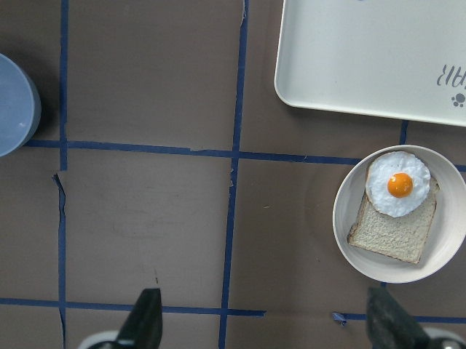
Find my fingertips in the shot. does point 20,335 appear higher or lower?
lower
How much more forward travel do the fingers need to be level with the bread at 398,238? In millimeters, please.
approx. 320mm
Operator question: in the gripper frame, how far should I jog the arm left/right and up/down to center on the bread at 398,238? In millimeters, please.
right: 220mm, down: 68mm
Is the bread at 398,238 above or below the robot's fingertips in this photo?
above
